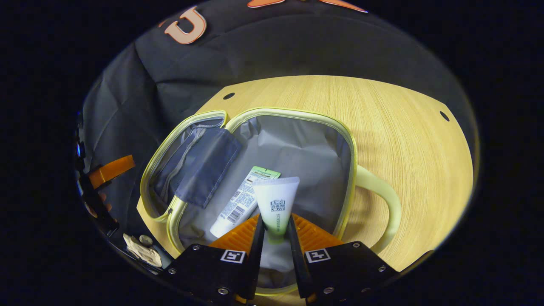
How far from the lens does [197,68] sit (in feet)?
1.29

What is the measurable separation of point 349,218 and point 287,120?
0.20 m

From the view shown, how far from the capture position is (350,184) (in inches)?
4.95

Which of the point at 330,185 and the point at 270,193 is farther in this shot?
the point at 330,185

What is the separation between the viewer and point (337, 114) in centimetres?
27.1

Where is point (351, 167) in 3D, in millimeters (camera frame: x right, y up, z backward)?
(88, -14, -138)

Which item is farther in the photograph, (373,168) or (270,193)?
(373,168)

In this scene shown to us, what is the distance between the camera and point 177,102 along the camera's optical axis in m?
0.55

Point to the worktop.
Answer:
(408, 127)

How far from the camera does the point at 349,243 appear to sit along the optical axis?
64 mm

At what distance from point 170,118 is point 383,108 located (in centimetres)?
96.8

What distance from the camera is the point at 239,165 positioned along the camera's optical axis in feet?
0.84

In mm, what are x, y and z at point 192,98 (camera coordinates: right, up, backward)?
(-408, 333, -547)

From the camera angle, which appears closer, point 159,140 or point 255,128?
point 255,128

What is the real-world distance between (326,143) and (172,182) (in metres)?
0.36

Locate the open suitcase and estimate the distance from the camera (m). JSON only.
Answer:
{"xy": [297, 114], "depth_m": 0.208}

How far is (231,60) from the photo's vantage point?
0.38m

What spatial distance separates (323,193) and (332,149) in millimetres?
84

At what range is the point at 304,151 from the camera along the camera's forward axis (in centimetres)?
23.9

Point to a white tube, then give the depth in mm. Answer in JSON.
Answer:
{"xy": [276, 199], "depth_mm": 101}
